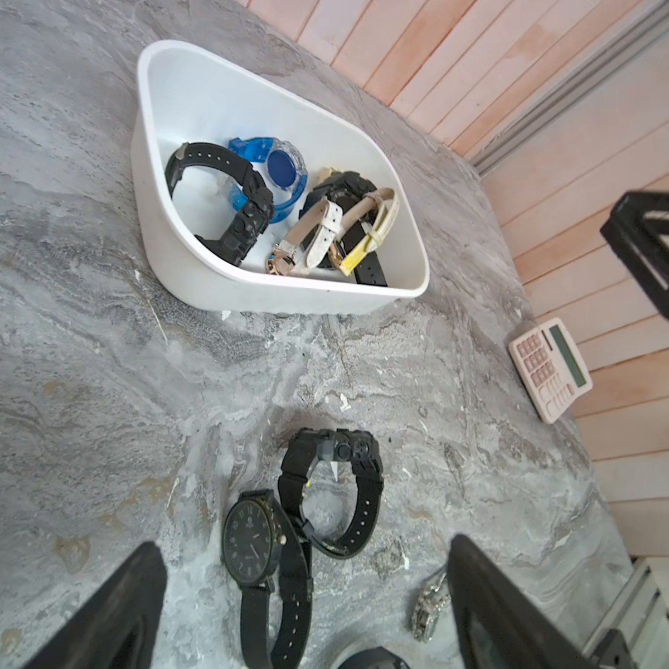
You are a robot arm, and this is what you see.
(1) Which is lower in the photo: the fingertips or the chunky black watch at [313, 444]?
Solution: the fingertips
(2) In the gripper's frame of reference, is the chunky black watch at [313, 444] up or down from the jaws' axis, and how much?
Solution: down: 6.6 cm
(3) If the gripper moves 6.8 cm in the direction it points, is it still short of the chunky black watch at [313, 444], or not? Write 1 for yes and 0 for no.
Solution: 1
